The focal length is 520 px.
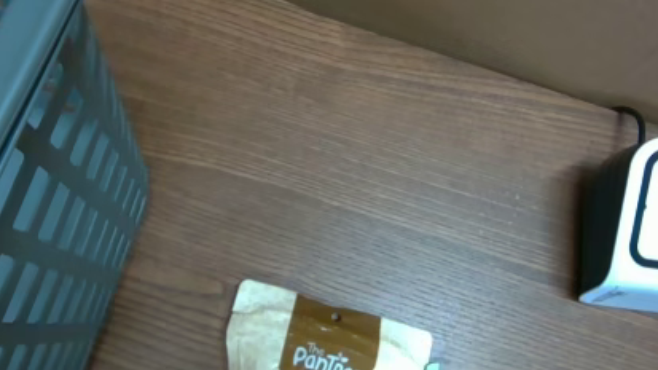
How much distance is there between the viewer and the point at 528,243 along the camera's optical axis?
1.417 feet

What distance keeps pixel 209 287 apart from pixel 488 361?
0.747ft

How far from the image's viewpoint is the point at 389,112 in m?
0.46

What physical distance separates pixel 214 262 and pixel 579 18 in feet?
1.09

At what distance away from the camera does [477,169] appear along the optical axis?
17.61 inches

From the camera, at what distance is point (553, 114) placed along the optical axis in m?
0.47

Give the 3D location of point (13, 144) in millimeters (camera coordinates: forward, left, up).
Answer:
(161, 99, 13)

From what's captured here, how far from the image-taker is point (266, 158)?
0.44 meters

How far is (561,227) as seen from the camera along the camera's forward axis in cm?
43.8

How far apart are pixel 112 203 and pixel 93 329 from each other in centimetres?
9.7

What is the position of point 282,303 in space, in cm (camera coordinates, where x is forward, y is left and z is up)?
(38.4, 3.5, -9.0)

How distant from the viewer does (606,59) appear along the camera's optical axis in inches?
16.71

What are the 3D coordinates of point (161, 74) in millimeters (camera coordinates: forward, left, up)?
(454, 145, 95)

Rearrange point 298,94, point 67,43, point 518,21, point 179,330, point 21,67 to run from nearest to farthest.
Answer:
point 21,67 → point 67,43 → point 179,330 → point 518,21 → point 298,94

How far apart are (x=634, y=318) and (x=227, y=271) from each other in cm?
33.5

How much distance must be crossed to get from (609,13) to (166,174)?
1.168ft

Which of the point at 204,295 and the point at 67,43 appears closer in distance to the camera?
the point at 67,43

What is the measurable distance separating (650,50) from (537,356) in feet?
0.82

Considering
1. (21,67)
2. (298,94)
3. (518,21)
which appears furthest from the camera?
(298,94)

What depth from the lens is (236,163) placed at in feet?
1.43

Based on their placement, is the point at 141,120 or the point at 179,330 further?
the point at 141,120

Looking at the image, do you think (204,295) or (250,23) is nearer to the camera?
(204,295)

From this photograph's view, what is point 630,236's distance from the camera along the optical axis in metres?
0.37
